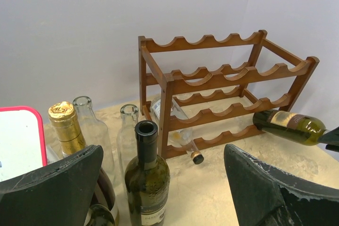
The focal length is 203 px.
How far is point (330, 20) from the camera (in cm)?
57.3
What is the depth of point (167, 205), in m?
0.480
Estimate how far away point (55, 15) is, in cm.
48.9
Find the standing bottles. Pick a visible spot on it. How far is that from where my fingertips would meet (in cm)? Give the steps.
Where the fingertips would meet: at (162, 149), depth ≈ 14.8 cm
Standing bottles: at (147, 181), depth ≈ 30.3 cm
Ahead = object depth − fingertip depth = 30.3 − 14.8 = 15.5 cm
Right of the fingertips ≈ -3.0 cm
Down from the fingertips ≈ 7.5 cm
Total distance = √(ahead² + right² + down²) = √(15.5² + (-3.0)² + 7.5²) = 17.5 cm
